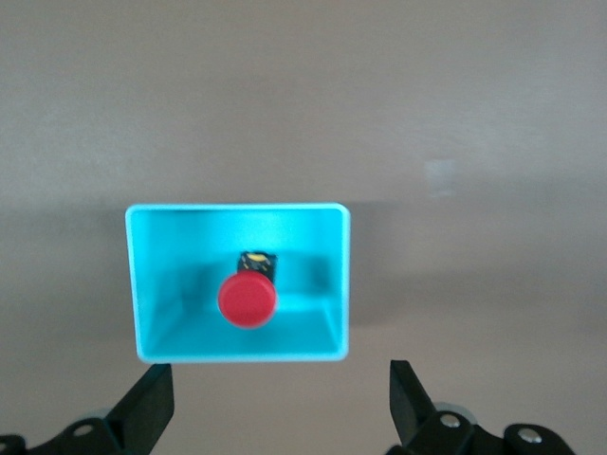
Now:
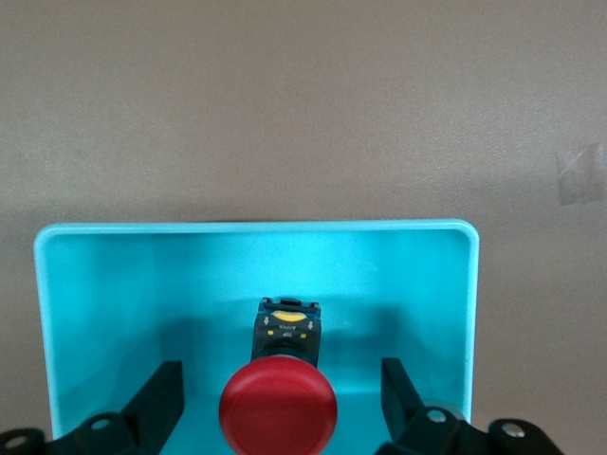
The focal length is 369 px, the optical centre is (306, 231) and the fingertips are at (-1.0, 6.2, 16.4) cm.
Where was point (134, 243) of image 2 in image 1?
[167, 216]
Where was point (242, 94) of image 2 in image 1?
[230, 126]
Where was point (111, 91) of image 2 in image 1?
[149, 123]
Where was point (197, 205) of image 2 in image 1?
[203, 193]
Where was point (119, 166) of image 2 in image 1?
[155, 169]
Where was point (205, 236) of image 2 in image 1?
[207, 213]
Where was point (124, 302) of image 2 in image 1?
[163, 253]
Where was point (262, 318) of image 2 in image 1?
[241, 258]
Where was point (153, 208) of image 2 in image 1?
[176, 195]
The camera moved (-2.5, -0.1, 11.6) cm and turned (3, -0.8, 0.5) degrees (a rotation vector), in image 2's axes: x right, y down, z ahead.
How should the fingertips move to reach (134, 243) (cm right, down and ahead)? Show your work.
In image 1: (167, 216)
Lens distortion: small
With the camera's turn undone = (167, 216) rotated by (-3, 0.8, -0.5) degrees = (173, 237)
Disparity in x = 173 - 134 = 39 px
Pixels from centre = 173 - 306 = -133 px
Depth = (focal length * move right - pixels from centre * move ahead) / disparity = (369 * (-2.5) - (-133) * 11.6) / 39 = (-922.5 - (-1542.8)) / 39 = 620.3 / 39 = 15.9 cm
Right of the camera = (x - centre x) * depth / focal length = (134 - 306) * 15.9 / 369 = -7.4 cm
Down from the camera = (y - centre y) * depth / focal length = (243 - 231) * 15.9 / 369 = 0.5 cm
Offset = (right, down, depth) - fingertips = (-7.4, 0.5, 15.9) - (-1.0, 6.2, 16.4) = (-6.4, -5.7, -0.5) cm
Between the fingers? no
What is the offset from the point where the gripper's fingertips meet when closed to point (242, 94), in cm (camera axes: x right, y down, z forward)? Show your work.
In image 1: (230, 126)
Lens distortion: small
With the camera's turn undone = (230, 126) rotated by (-3, 0.8, -0.5) degrees = (236, 147)
Disparity in y = 147 - 94 = 53 px
Pixels from centre = 147 - 231 = -84 px
Depth = (focal length * move down - pixels from centre * move ahead) / disparity = (369 * (-0.1) - (-84) * 11.6) / 53 = (-36.9 - (-974.4)) / 53 = 937.5 / 53 = 17.7 cm
Right of the camera = (x - centre x) * depth / focal length = (242 - 306) * 17.7 / 369 = -3.1 cm
Down from the camera = (y - centre y) * depth / focal length = (94 - 231) * 17.7 / 369 = -6.6 cm
Offset = (right, down, depth) - fingertips = (-3.1, -6.6, 17.7) - (-1.0, 6.2, 16.4) = (-2.1, -12.8, 1.3) cm
Between the fingers? no
